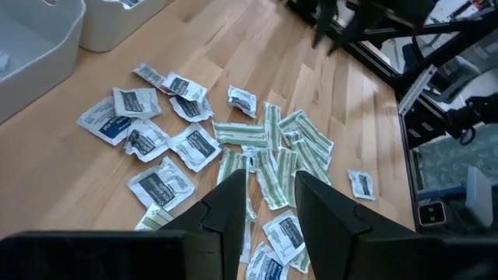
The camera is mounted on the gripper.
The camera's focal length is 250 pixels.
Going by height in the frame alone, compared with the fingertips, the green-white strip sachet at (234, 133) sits higher.
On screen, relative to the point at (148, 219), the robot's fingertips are higher.
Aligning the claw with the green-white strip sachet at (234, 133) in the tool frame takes 34 mm to the left and 55 mm down.
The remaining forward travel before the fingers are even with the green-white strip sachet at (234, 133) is 242 mm.
